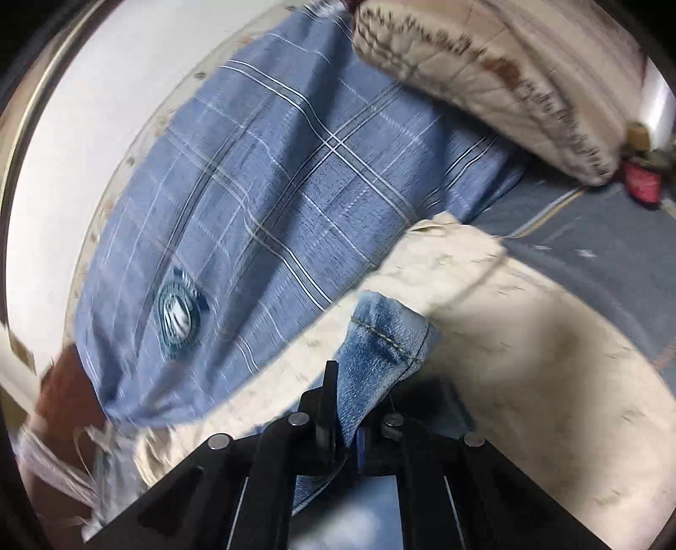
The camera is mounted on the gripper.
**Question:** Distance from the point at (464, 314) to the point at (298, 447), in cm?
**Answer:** 18.3

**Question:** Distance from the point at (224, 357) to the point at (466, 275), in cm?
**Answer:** 38.4

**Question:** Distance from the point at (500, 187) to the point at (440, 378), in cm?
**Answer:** 28.3

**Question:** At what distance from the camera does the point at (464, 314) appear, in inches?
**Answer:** 8.2

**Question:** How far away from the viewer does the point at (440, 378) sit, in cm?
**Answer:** 19.0

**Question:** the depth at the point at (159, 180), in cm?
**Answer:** 33.0

